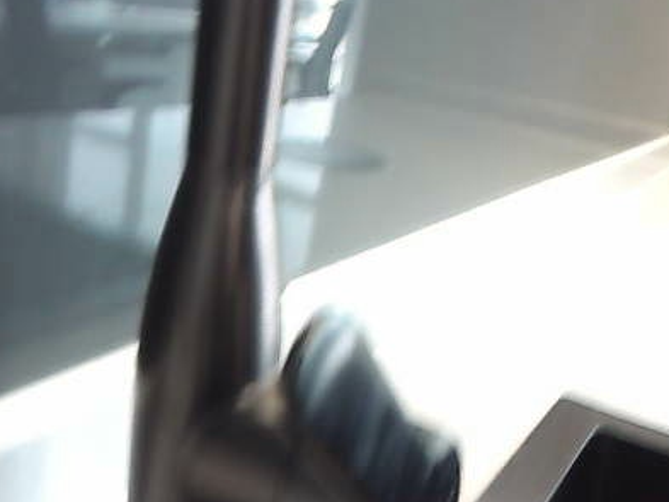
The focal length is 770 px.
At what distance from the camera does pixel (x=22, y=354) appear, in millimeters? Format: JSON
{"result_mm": 258}
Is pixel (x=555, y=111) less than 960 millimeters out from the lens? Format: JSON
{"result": true}
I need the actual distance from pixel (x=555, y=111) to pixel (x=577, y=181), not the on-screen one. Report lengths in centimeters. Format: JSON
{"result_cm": 11}
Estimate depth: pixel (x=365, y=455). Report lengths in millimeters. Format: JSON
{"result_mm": 146}
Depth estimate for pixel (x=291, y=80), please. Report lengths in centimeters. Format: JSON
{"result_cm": 35}
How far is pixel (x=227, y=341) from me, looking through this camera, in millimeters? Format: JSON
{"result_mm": 204}
